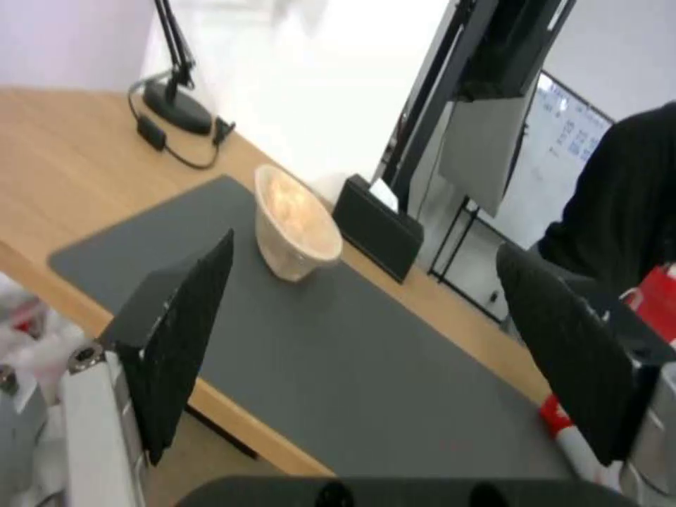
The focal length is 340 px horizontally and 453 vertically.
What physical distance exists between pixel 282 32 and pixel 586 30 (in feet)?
8.483

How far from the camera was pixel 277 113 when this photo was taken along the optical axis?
85.4 centimetres

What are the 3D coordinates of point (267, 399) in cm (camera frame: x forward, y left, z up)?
(34.2, 7.0, -10.7)

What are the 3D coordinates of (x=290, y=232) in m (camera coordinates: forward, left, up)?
(0.578, 0.079, 0.030)

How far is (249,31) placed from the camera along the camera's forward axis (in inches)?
32.21

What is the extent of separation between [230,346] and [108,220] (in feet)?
0.664

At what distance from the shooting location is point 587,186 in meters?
1.280

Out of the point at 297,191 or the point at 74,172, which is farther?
the point at 297,191

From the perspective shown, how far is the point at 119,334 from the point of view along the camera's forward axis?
7.9 centimetres

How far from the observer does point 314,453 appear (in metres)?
0.324

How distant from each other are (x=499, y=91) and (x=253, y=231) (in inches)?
27.02

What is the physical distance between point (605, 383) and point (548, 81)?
2.979m

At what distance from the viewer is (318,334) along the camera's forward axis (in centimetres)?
47.3

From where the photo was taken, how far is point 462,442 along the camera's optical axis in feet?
1.505

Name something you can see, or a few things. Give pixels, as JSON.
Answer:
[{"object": "bowl", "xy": [292, 227]}]

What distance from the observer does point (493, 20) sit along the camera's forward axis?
0.973 metres

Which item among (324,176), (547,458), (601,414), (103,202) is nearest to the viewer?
(601,414)

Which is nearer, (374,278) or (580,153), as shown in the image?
(374,278)
